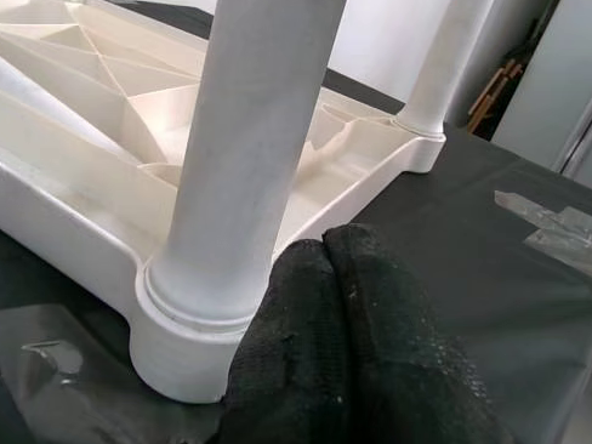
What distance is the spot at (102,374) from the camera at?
approx. 18.3 cm
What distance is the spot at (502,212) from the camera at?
approx. 43.7 cm
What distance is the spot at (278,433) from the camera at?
approx. 6.2 cm
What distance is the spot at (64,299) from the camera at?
approx. 20.6 cm
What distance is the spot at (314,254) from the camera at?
approx. 8.4 cm
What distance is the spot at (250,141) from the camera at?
approx. 14.6 cm
